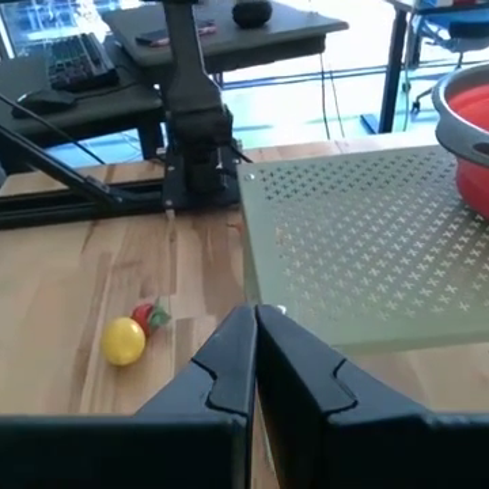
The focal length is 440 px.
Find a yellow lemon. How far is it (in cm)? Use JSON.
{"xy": [122, 340], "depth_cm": 42.1}
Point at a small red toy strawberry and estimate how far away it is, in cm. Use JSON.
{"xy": [150, 314], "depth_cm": 45.7}
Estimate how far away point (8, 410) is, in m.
0.406
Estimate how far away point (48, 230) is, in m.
0.647
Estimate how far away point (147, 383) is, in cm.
41.7
